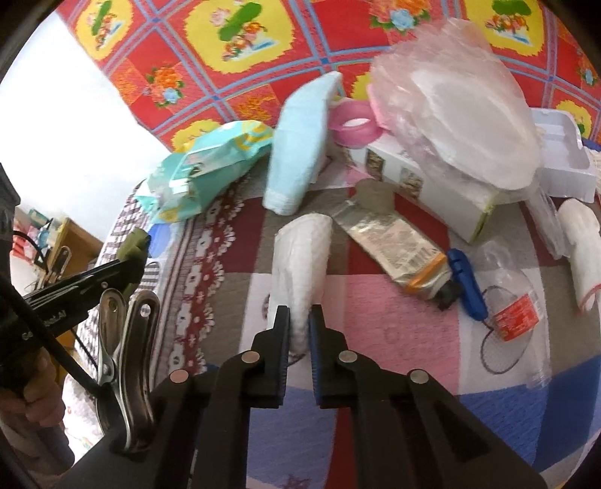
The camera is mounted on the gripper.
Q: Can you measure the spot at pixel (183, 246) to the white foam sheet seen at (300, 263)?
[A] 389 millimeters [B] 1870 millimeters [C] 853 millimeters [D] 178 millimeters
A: D
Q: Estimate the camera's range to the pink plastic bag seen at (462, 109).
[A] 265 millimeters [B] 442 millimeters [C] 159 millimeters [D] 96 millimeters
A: D
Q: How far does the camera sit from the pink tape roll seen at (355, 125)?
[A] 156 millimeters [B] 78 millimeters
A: A
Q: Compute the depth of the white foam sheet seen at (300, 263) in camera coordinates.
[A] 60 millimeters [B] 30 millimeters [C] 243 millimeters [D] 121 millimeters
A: D
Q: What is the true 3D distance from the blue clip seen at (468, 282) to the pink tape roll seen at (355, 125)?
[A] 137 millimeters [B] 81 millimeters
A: A
